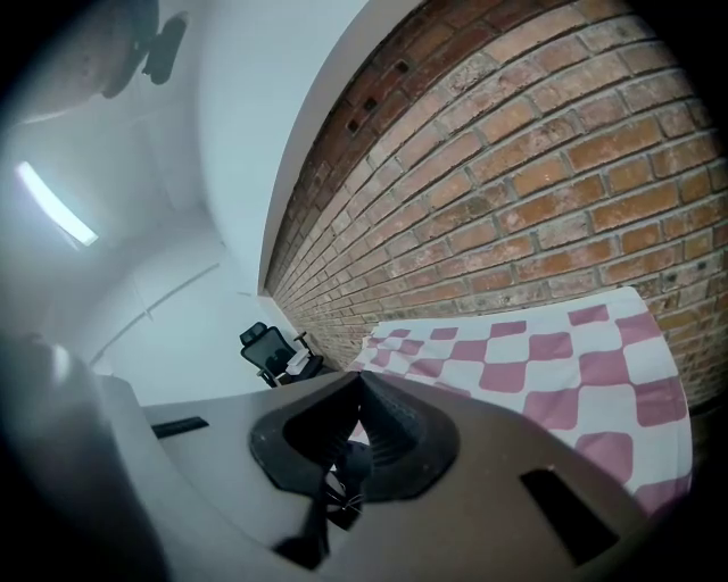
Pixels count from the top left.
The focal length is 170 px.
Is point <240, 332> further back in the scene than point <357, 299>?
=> yes
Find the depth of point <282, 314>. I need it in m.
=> 2.25 metres
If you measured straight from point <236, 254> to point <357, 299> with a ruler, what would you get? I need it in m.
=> 1.72 metres
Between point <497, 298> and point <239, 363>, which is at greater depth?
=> point <239, 363>
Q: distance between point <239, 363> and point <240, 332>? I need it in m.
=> 0.41 metres
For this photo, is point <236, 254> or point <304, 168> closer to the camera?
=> point <304, 168>
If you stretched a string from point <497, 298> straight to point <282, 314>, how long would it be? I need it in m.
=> 2.42 metres
